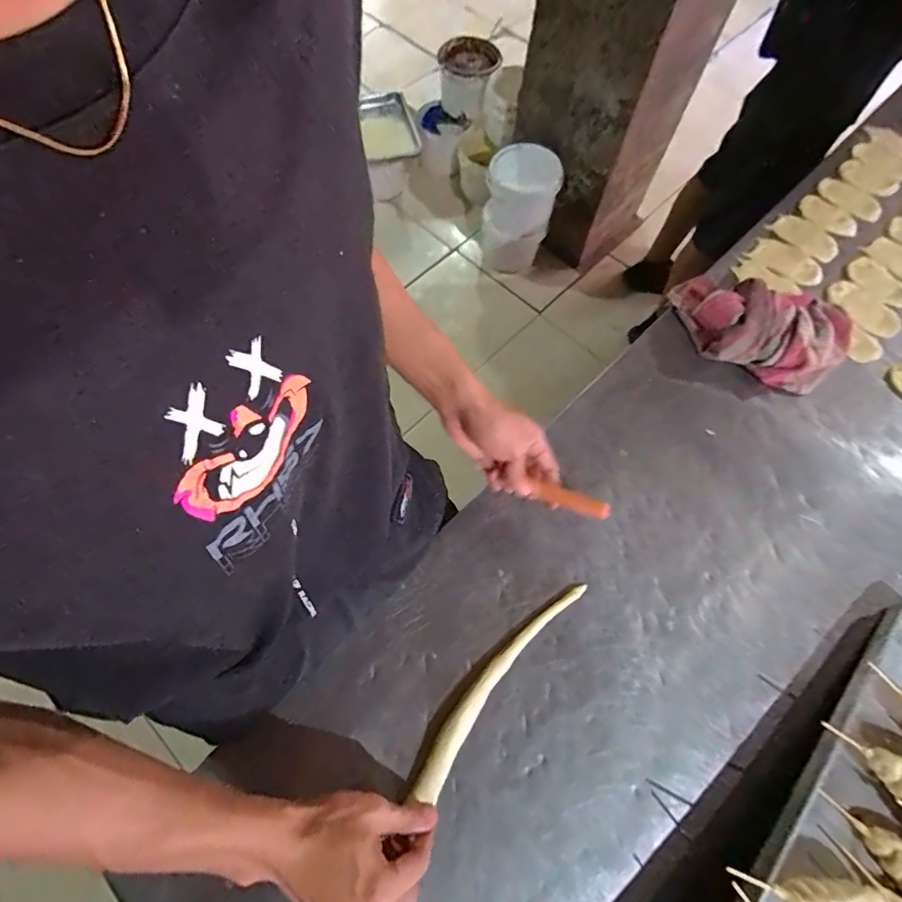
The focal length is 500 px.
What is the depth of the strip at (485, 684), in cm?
48.2
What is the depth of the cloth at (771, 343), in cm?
63.6
